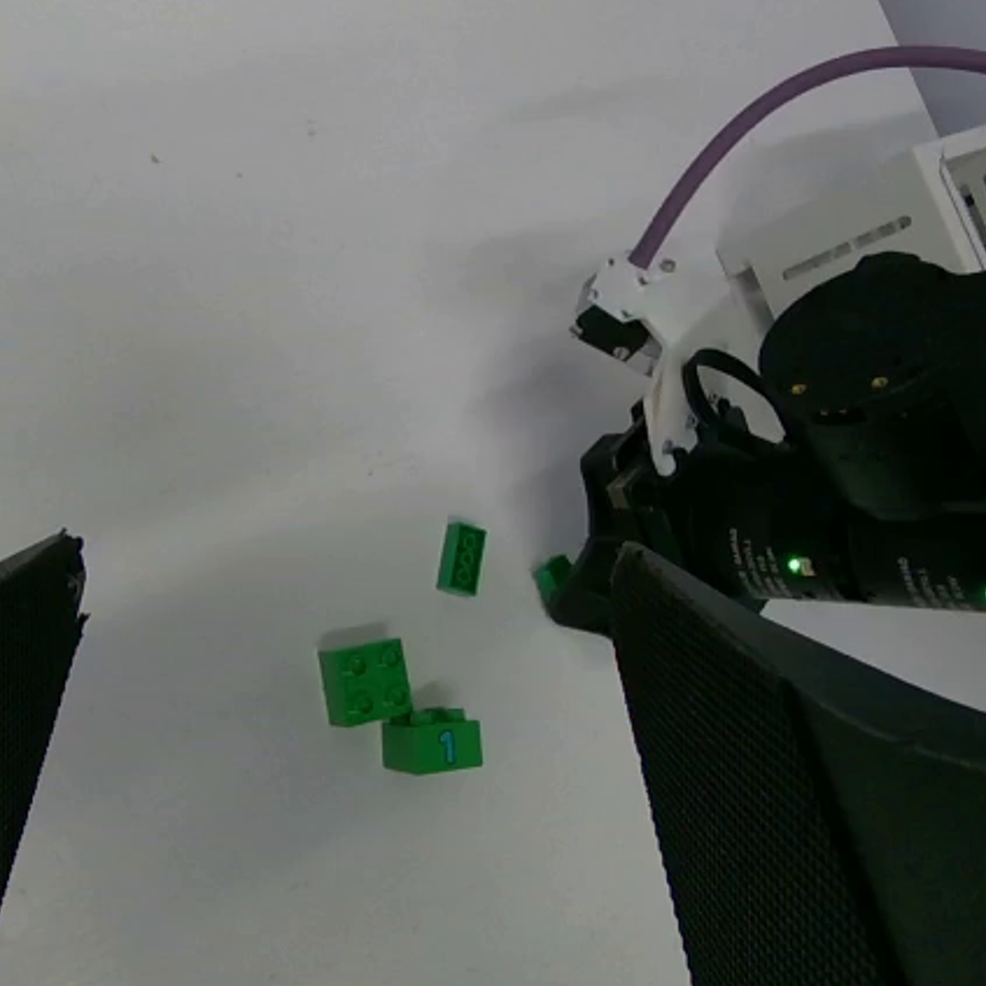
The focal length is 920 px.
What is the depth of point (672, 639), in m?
0.12
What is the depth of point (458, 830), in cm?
40.3
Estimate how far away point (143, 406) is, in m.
0.38
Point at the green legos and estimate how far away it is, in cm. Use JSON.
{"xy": [367, 674], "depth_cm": 38.0}
